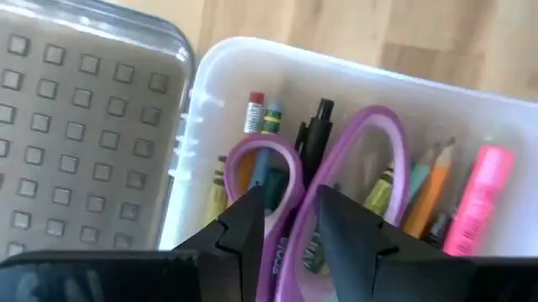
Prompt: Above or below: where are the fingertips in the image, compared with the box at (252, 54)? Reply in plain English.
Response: The fingertips appear below the box at (252, 54) in the image.

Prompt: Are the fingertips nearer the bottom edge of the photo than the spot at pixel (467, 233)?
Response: No.

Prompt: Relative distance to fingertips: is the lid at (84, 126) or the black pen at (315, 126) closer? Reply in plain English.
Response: Of the lid at (84, 126) and the black pen at (315, 126), the one closer to the gripper's fingertips is the black pen.

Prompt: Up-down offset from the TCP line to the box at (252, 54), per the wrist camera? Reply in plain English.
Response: In the gripper frame, the box at (252, 54)'s up/down displacement from the approach line is 5.5 centimeters up.

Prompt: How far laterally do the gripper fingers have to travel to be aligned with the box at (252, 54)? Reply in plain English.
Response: The side offset from the fingertips to the box at (252, 54) works out to 1.9 centimeters to the left.

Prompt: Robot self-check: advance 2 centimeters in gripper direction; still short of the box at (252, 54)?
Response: Yes

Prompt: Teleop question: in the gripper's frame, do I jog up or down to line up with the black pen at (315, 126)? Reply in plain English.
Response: In the gripper's own frame, pointing straight at the black pen at (315, 126) requires the gripper to move up.

